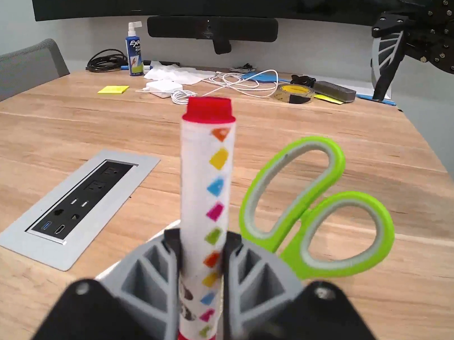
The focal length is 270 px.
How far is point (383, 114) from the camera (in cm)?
68.5
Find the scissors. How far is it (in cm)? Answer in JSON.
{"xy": [307, 267], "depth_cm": 13.5}
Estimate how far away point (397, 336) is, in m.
0.21
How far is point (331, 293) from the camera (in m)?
0.07
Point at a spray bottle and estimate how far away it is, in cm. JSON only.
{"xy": [132, 41], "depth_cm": 94.8}
